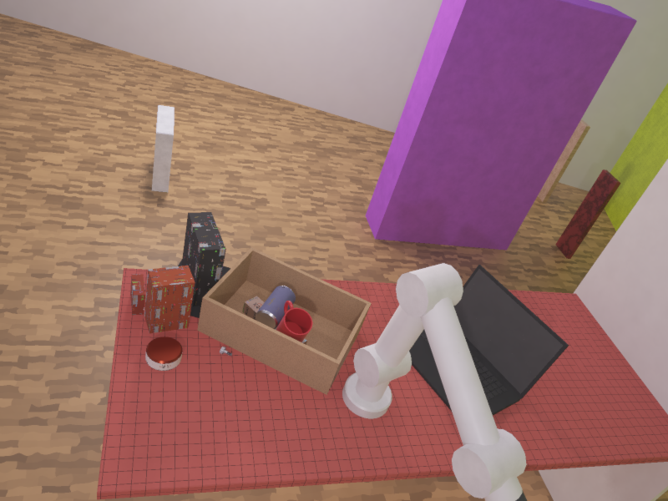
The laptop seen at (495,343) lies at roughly 1.6 meters from the camera.
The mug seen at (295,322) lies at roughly 1.5 meters from the camera.
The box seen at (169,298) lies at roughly 1.4 meters from the camera.
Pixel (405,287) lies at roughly 1.2 meters from the camera.
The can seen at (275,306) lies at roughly 1.5 meters from the camera.
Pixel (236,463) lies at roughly 1.2 meters from the camera.
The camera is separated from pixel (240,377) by 1.4 meters.
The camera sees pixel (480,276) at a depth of 1.7 meters.
